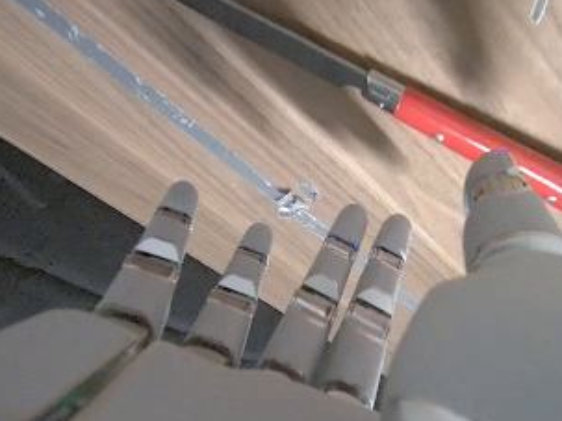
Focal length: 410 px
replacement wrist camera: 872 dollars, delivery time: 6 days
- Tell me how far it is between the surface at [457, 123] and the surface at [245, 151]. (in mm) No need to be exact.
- about 136 millimetres
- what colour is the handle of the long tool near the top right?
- red
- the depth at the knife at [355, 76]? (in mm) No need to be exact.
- about 165 millimetres
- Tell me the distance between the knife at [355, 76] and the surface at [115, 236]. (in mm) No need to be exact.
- about 395 millimetres
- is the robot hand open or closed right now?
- open, fingers extended
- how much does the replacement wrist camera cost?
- the replacement wrist camera costs 872 dollars.
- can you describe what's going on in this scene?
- a grey robot hand with its fingers stretched out is over a wood-grain surface. a long tool with a metal shaft or blade lies near the top, and a worn grey strip runs diagonally across the wood with a small shiny, clear-looking crumpled bit on it. there's a dark area at the lower left.
